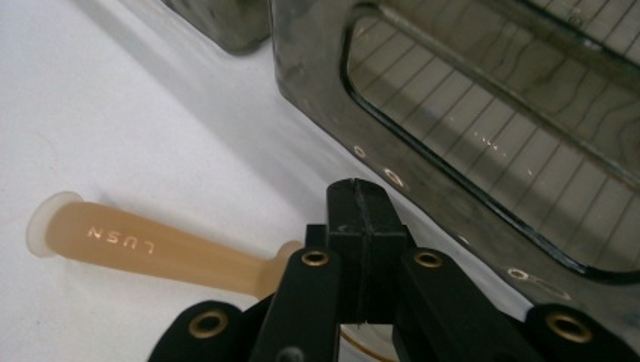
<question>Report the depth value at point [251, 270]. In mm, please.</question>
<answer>Around 102mm</answer>
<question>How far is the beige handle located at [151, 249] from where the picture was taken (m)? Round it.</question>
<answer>Around 0.10m</answer>
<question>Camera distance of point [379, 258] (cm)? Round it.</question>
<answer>Around 7cm</answer>
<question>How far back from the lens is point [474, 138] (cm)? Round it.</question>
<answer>Around 13cm</answer>
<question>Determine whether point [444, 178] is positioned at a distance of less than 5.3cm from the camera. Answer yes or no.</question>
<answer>No</answer>
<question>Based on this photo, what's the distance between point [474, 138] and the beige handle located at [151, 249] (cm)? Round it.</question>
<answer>Around 12cm</answer>
